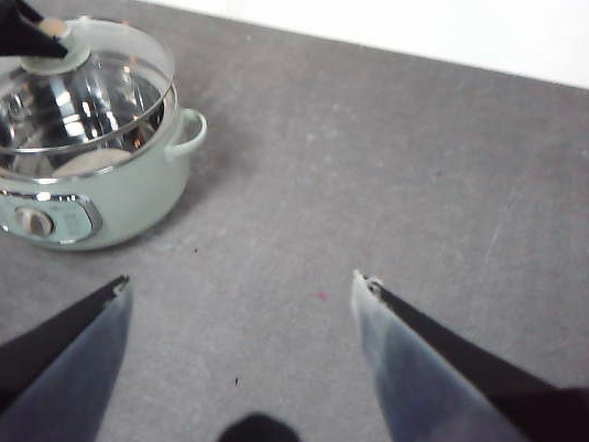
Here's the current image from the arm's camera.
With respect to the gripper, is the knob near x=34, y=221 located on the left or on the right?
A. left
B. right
A. left
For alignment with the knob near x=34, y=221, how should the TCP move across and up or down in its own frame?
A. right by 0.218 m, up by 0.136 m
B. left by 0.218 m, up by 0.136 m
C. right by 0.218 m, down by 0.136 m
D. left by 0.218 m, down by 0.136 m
D. left by 0.218 m, down by 0.136 m
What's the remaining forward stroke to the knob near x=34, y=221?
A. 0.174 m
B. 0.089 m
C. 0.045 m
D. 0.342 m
D. 0.342 m
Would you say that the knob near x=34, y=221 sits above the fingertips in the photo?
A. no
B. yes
B. yes
